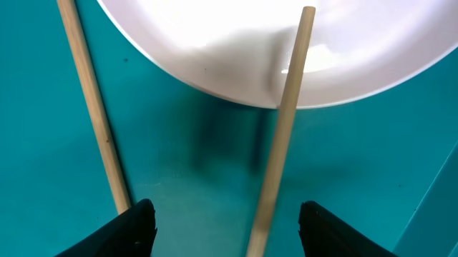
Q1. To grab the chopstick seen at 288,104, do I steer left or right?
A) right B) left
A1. A

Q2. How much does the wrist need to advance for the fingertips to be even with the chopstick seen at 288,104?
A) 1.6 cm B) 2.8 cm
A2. A

